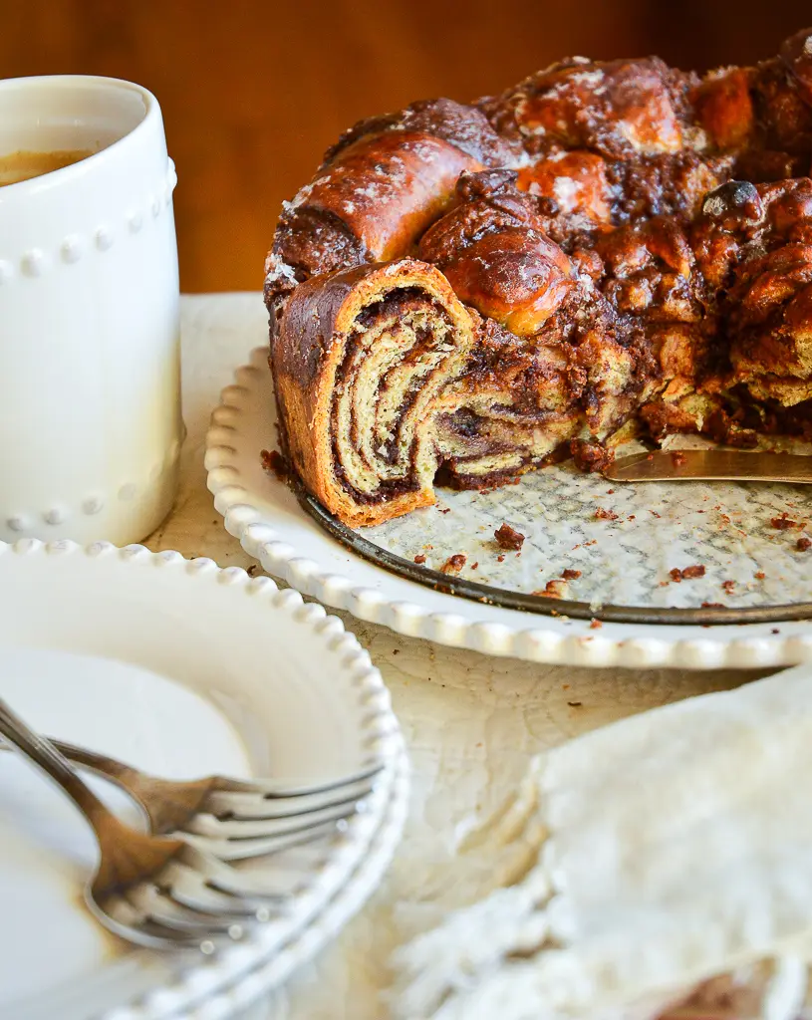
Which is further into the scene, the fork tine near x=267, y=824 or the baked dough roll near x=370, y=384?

baked dough roll

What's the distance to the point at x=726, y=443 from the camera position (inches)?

23.6

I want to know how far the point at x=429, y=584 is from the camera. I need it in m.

0.506

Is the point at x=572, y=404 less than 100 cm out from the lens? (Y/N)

Y.

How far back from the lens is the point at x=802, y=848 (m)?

0.399

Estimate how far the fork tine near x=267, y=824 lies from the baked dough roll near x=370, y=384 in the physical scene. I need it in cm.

18.8

